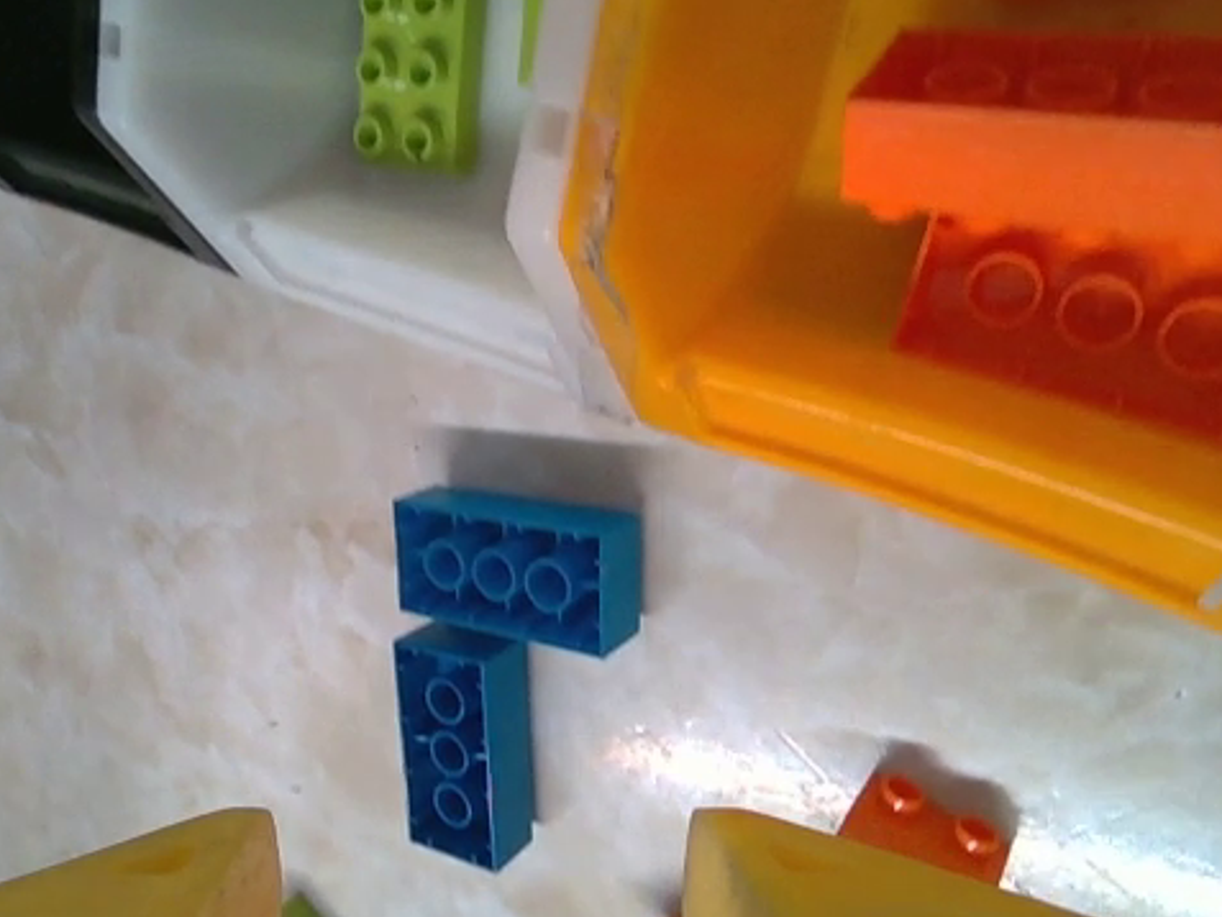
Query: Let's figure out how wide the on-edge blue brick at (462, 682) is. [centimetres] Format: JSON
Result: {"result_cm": 4}
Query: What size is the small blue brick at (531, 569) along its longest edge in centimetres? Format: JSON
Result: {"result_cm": 7}
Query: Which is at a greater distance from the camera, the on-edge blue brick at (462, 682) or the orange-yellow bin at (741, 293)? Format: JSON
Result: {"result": "on-edge blue brick"}
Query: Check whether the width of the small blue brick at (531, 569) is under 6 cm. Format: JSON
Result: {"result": true}
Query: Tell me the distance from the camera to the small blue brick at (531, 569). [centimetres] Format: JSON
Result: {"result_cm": 25}
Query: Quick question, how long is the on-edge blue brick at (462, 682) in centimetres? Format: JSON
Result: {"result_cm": 7}
